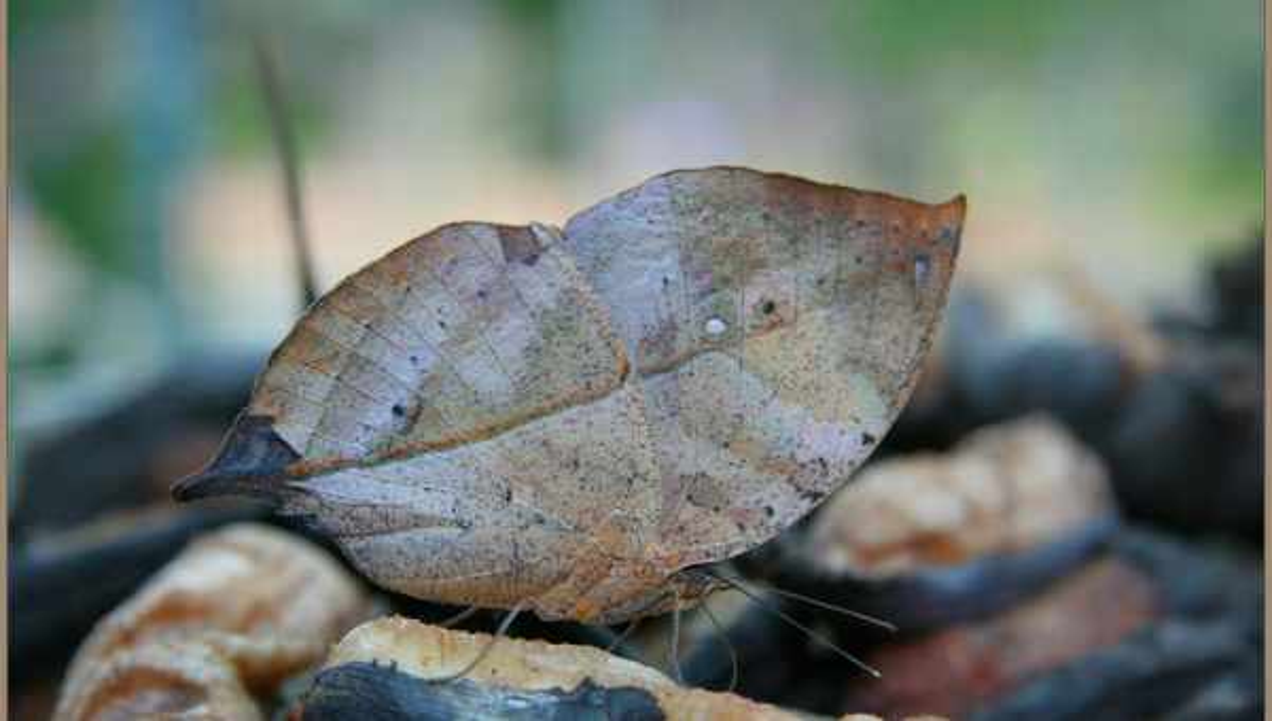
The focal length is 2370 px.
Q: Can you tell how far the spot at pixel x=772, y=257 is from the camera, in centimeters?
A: 20.9 cm
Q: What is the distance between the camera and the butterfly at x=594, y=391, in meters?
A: 0.211 m
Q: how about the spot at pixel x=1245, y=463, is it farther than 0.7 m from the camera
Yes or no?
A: no
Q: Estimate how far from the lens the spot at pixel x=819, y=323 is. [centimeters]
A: 21.0 cm
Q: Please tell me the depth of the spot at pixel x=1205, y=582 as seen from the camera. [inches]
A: 10.6 in
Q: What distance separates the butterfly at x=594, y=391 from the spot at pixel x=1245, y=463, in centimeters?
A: 12.4 cm
